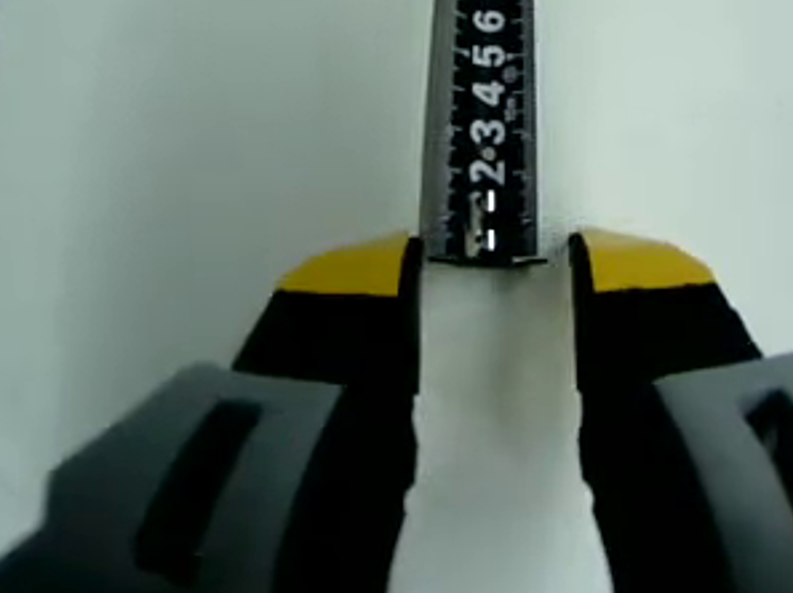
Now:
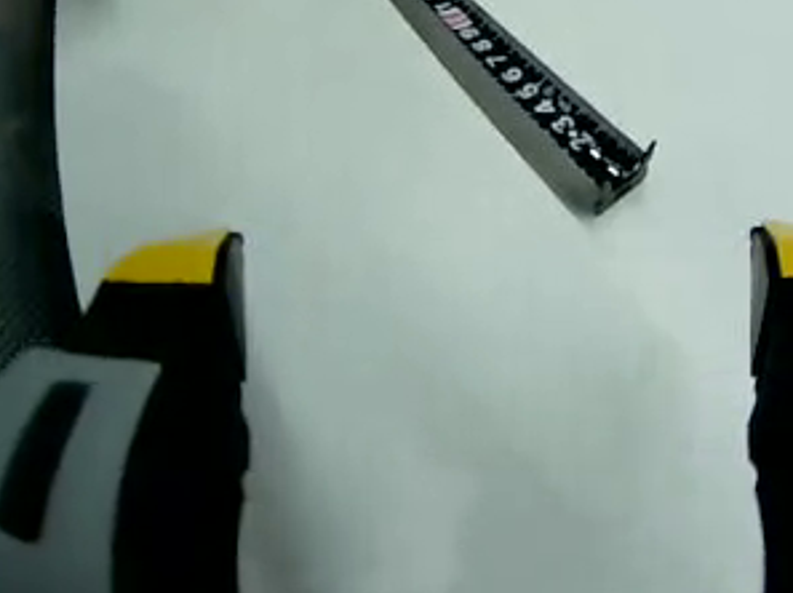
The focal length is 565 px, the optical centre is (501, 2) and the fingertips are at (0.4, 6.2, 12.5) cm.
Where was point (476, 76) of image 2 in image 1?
out of view
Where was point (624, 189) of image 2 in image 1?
[490, 264]
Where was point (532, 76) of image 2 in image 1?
[511, 39]
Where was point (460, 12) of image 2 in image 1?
out of view
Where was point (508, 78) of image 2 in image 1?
[480, 23]
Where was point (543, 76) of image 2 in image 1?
[521, 49]
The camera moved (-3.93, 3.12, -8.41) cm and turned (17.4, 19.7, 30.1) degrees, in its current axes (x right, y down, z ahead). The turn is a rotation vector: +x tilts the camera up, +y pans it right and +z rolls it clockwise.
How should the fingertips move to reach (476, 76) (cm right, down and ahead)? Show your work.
In image 1: out of view, so can't triangulate
Depth: about 21.7 cm
Right of the camera = (x - centre x) * depth / focal length = (476 - 501) * 21.7 / 565 = -1.0 cm
Down from the camera = (y - centre y) * depth / focal length = (76 - 2) * 21.7 / 565 = 2.8 cm
From the fingertips = (right, down, depth) - fingertips = (-1.0, 2.8, 21.7) - (0.4, 6.2, 12.5) = (-1.4, -3.4, 9.2) cm
Would closing now pinch that exact spot? no
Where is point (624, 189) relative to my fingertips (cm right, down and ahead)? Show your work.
In image 1: (490, 264)
Lens distortion: significant, but it mostly cancels in the depth
Without the rotation = (490, 264) rotated by (-17.4, -19.7, -30.1) degrees = (495, 535)
Disparity in y = 535 - 189 = 346 px
Pixels from centre = 535 - 2 = 533 px
Depth = (focal length * move down - pixels from centre * move ahead) / disparity = (565 * 3.12 - 533 * (-8.41)) / 346 = (1762.8 - (-4482.53)) / 346 = 6245.33 / 346 = 18.1 cm
Right of the camera: about 4.1 cm
Down from the camera: about 6.3 cm
From the fingertips = (right, down, depth) - fingertips = (4.1, 6.3, 18.1) - (0.4, 6.2, 12.5) = (3.7, 0.1, 5.6) cm
Would closing now pinch that exact spot? no
